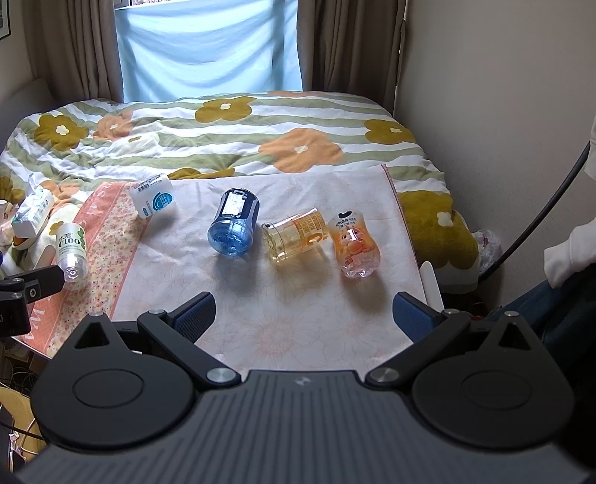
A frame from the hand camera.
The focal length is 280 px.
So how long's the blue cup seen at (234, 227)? The maximum extent of the blue cup seen at (234, 227) is roughly 3.9 in.
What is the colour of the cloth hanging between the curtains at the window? The cloth hanging between the curtains is light blue.
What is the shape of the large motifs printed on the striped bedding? Flower-shaped
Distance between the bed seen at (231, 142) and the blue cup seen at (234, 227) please Going straight from the bed seen at (231, 142) to the blue cup seen at (234, 227) covers 26.9 in.
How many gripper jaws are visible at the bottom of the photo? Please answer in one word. Two
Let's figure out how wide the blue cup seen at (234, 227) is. The true width of the blue cup seen at (234, 227) is 2.3 in.
